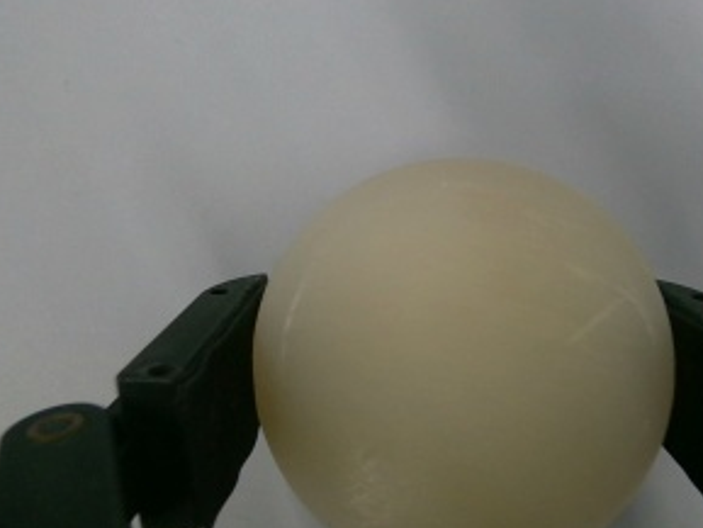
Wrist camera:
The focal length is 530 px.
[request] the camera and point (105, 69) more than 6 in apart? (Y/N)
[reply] N
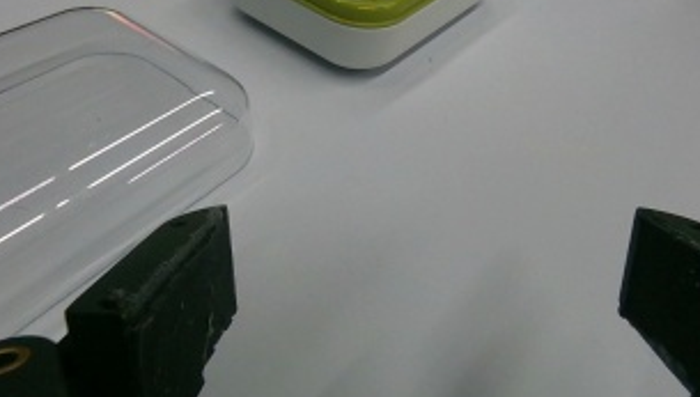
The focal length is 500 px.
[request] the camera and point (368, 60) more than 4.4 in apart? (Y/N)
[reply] Y
